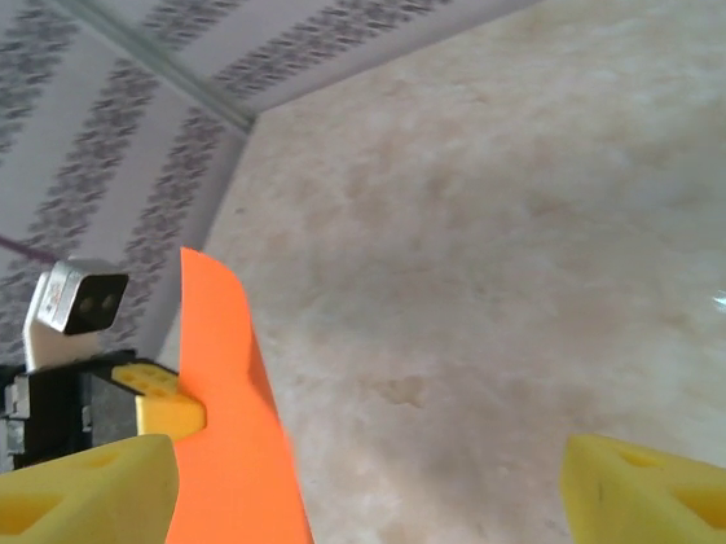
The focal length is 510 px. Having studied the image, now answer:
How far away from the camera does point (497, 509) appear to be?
0.350 m

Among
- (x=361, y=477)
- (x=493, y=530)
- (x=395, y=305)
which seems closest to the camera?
(x=493, y=530)

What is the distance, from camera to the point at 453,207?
0.497 meters

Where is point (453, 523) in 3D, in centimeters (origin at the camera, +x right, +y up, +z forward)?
(6.6, -18.2, 36.8)

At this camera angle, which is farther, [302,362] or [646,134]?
[302,362]

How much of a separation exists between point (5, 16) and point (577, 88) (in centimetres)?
75.4

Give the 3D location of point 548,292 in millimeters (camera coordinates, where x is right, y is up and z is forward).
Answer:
(143, -15, 392)

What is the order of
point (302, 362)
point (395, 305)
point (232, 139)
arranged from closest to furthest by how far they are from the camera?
point (395, 305), point (302, 362), point (232, 139)

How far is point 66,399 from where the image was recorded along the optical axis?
0.945ft

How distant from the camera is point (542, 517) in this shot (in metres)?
0.329

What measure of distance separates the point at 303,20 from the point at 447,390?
0.535m

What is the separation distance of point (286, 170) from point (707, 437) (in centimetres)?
62.0

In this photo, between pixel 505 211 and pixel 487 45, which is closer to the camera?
pixel 505 211

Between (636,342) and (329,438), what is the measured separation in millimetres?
283

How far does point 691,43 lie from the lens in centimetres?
39.4

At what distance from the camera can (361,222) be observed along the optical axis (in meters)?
0.588

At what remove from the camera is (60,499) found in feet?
0.228

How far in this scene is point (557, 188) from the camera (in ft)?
1.392

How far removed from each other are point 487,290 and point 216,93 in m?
0.665

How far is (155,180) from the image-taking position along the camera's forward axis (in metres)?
0.835

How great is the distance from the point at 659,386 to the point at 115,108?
81.5 centimetres

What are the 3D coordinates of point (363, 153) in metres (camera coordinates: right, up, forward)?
(0.000, 0.150, 0.644)
